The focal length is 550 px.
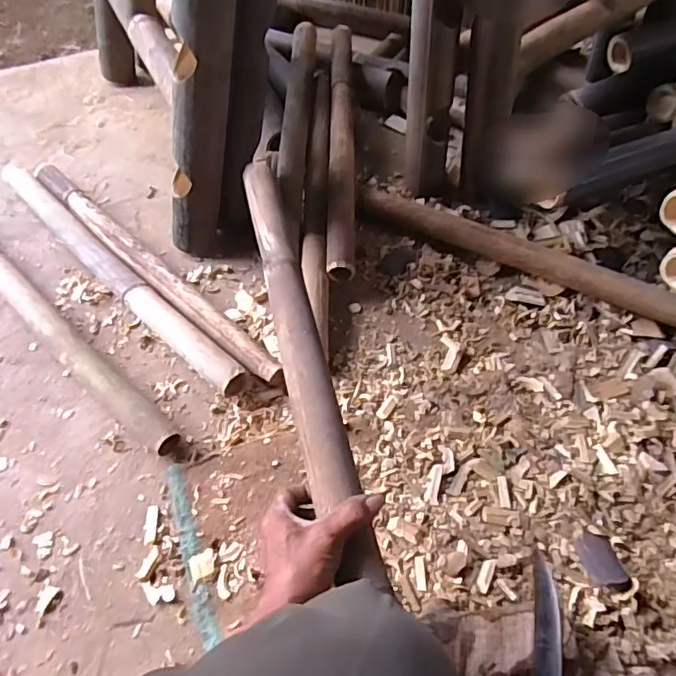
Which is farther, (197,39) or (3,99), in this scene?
(3,99)

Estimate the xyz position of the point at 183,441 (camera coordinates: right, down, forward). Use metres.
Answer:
(-0.208, 0.139, 0.740)

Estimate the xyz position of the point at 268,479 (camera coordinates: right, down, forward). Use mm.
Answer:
(-88, 181, 703)

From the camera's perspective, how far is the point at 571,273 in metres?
0.855

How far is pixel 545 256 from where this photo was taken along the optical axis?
86.3 centimetres

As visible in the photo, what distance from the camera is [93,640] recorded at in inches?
23.66

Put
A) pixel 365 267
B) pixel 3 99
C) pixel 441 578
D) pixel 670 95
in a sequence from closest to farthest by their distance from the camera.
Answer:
pixel 441 578 < pixel 365 267 < pixel 670 95 < pixel 3 99

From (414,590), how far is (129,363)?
0.505 meters

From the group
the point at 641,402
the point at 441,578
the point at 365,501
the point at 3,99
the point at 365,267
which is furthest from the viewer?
the point at 3,99

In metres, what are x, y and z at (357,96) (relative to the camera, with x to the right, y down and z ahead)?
(0.042, -0.509, 1.163)

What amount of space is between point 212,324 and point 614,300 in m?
0.605

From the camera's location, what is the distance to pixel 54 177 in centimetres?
99.7

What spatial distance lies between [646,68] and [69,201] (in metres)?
1.138

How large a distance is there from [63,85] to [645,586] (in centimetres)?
145.2

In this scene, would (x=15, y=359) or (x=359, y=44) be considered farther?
(x=359, y=44)

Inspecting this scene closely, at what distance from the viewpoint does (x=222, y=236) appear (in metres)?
0.966

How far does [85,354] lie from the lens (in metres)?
0.767

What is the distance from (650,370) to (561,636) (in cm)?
41.3

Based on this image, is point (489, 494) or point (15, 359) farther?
point (15, 359)

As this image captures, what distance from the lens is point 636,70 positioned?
3.677ft

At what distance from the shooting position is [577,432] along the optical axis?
2.459 feet

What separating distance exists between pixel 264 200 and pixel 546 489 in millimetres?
520

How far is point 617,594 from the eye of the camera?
2.049ft
